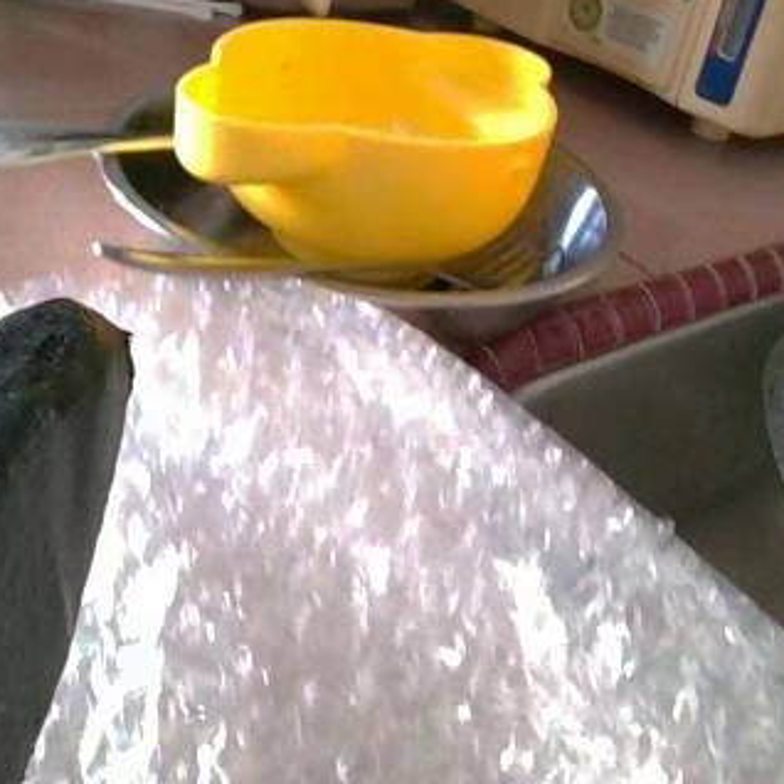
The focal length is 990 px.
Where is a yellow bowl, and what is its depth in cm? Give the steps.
Pixel: (375, 144)
Edges: (176, 133), (545, 153)
Apparent size = √((545 - 176)² + (153 - 133)²) = 370 px
Actual size ≈ 10.4 cm
Distance from the camera = focal length × actual size / apparent size = 990 × 10.4 / 370 = 27.8 cm
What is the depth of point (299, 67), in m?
0.335
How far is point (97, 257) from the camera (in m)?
0.299
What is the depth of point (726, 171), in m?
0.444
